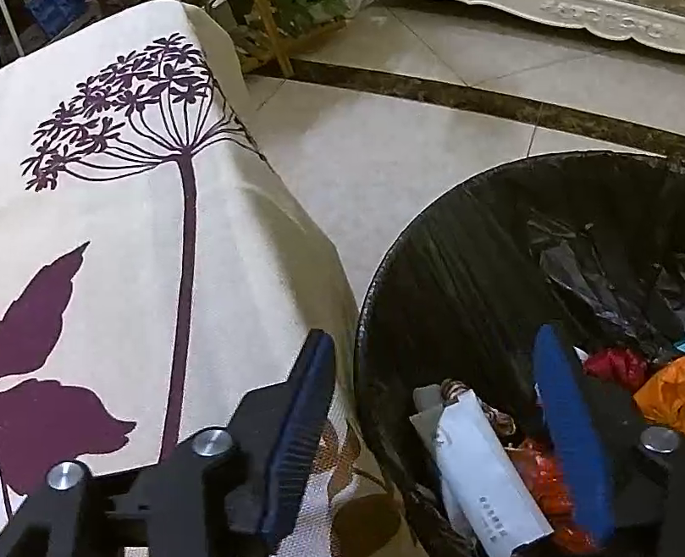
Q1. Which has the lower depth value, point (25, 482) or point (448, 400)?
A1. Point (25, 482)

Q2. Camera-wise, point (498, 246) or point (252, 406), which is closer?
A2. Point (252, 406)

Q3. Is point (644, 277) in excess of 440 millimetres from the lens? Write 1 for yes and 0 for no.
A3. 0

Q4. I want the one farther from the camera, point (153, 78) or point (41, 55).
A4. Point (41, 55)

